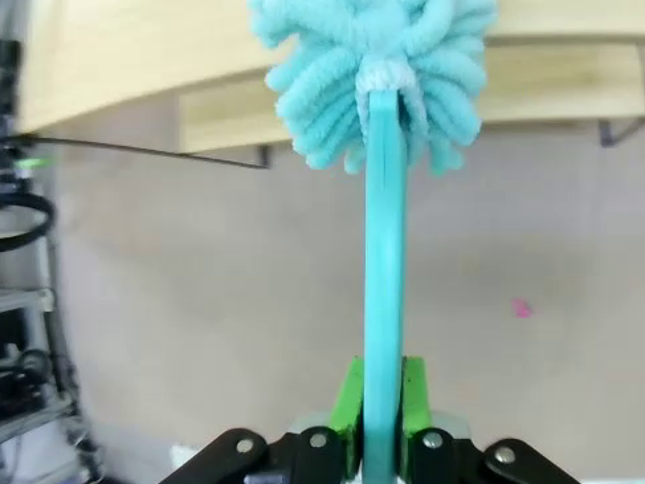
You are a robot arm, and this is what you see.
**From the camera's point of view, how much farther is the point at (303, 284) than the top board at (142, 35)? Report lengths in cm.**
35.4 cm

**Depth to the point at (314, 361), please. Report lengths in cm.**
57.4 cm

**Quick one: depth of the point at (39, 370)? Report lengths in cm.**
184.1 cm

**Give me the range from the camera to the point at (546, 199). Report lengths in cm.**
46.3 cm

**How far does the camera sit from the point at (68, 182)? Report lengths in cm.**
70.8 cm

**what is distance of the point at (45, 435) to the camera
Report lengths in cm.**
186.2 cm

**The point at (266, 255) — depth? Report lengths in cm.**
58.4 cm

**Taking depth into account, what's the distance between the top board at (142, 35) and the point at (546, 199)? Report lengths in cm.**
41.4 cm

